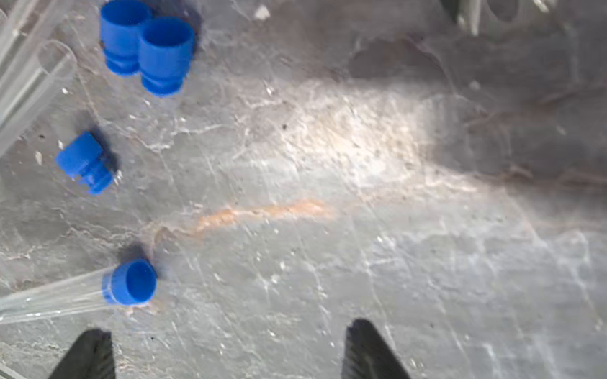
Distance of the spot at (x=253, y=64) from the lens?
5.3 inches.
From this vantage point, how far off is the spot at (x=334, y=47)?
4.8 inches.
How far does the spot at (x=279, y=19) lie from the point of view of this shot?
4.9 inches.
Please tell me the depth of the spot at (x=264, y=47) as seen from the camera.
5.1 inches.
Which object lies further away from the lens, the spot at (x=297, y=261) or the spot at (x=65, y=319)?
The spot at (x=65, y=319).
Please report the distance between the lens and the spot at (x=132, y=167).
6.9 inches.
